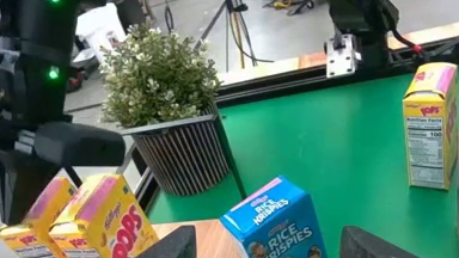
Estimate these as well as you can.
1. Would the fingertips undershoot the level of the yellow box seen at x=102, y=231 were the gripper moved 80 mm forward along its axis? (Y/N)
Y
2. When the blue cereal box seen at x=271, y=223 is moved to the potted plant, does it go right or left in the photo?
Left
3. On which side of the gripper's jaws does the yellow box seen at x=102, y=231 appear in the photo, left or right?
Left
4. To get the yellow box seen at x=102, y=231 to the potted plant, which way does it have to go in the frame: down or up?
Up
